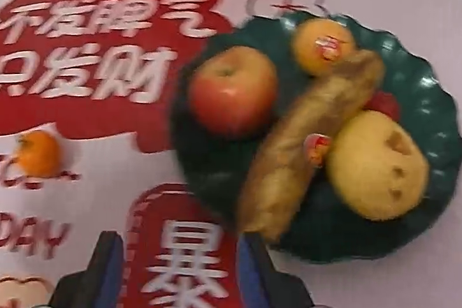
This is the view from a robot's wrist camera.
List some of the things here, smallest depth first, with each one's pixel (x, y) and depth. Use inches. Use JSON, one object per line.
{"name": "yellow pear", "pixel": [373, 164], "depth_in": 8.5}
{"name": "banana", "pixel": [280, 174], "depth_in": 8.9}
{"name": "red apple", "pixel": [232, 94], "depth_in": 10.5}
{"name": "red apple", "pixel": [383, 102], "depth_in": 10.7}
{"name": "small orange", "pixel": [38, 155], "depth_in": 11.6}
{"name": "small orange", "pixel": [318, 44], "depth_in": 11.7}

